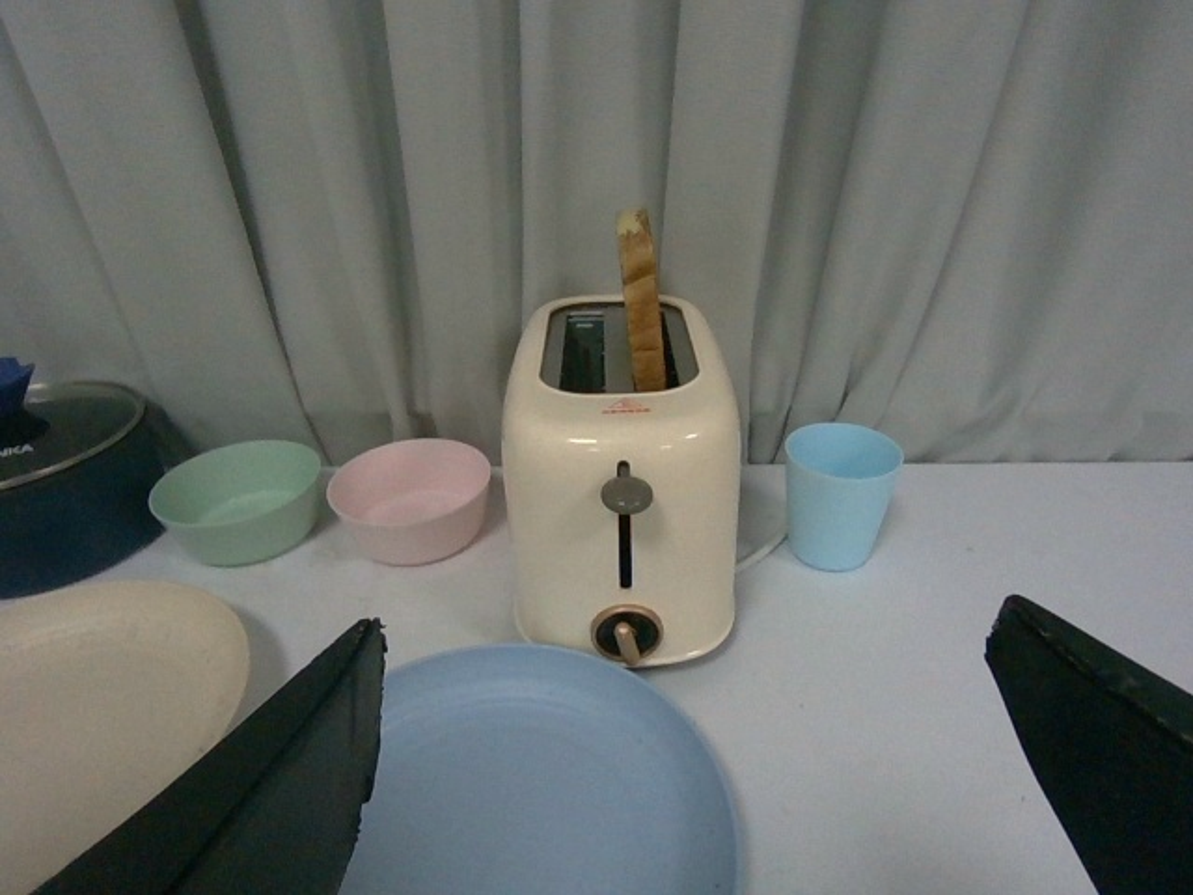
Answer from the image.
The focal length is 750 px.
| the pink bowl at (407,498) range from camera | 58.2 cm |
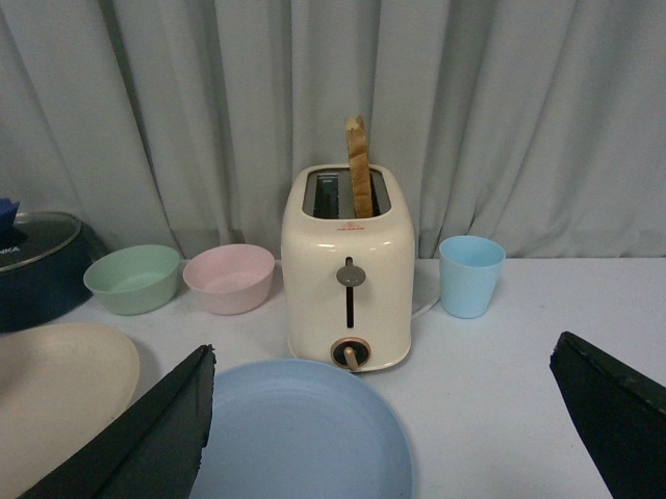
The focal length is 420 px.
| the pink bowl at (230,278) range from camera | 58.1 cm |
